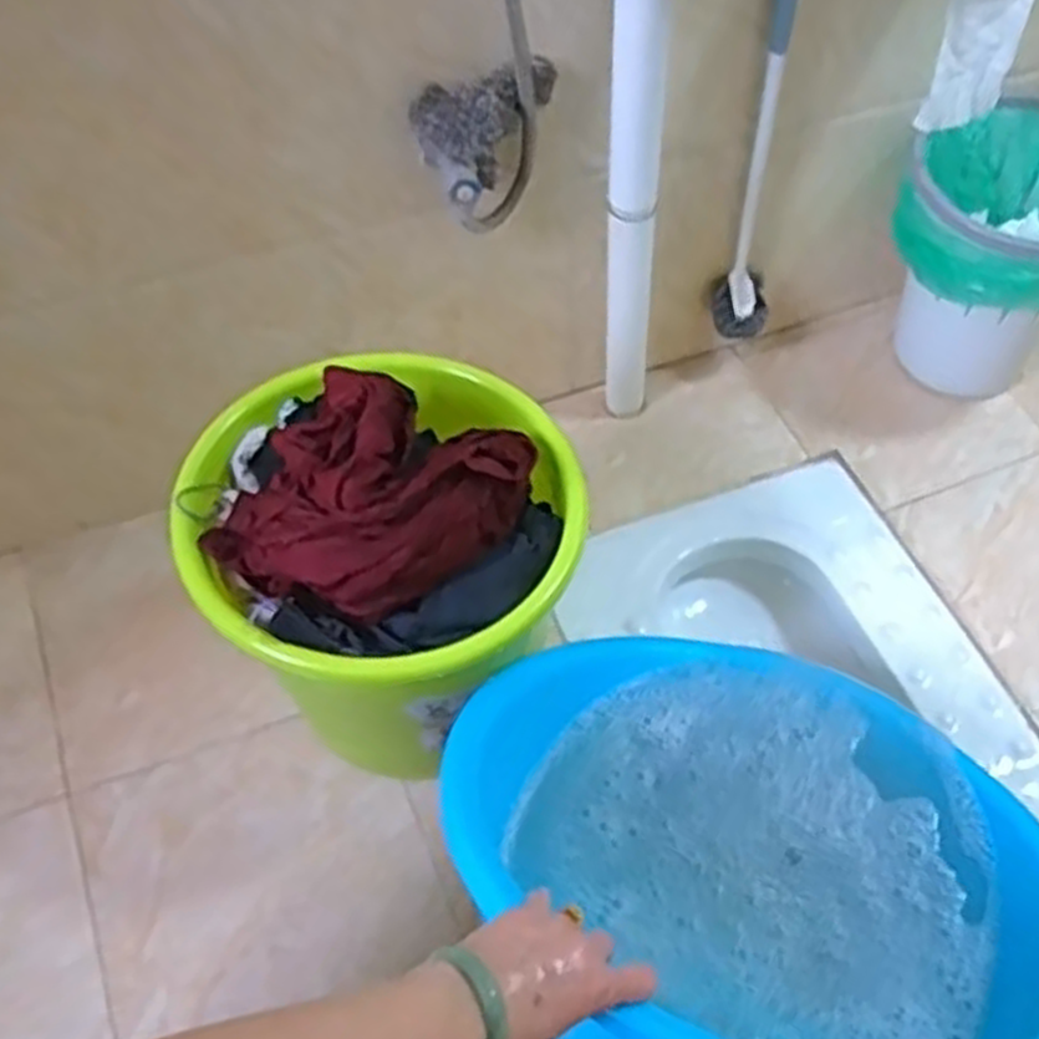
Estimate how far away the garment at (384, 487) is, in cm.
74.8
